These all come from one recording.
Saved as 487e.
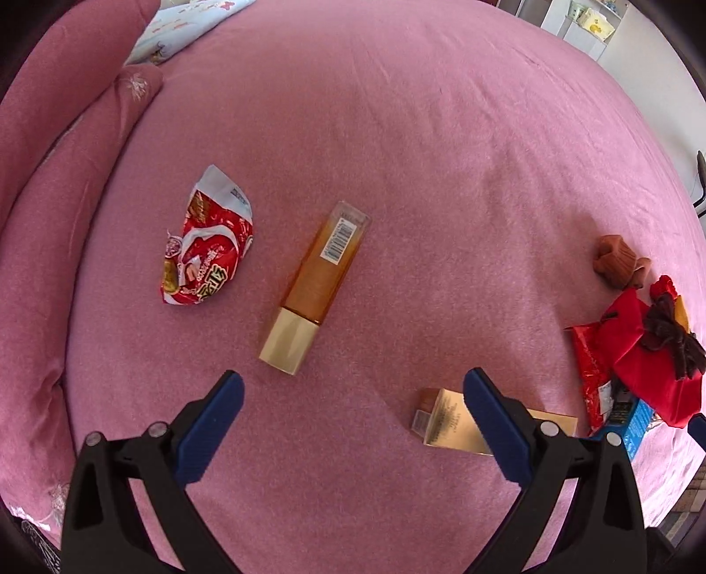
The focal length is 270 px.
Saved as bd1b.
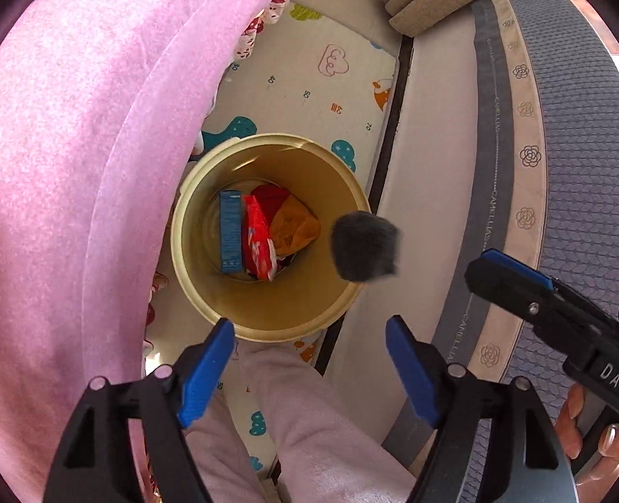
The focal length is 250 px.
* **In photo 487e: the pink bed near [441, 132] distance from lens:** 9.2in
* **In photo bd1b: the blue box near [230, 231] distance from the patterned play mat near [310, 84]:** 17.4in
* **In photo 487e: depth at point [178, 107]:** 9.5in
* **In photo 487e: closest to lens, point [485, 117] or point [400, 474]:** point [400, 474]
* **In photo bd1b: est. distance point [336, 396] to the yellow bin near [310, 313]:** 6.5in
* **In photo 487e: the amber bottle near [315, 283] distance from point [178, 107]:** 13.2in
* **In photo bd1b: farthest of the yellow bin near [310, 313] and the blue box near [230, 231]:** the blue box
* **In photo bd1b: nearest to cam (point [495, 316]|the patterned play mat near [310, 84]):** point [495, 316]
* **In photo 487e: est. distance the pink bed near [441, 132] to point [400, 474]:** 12.4in
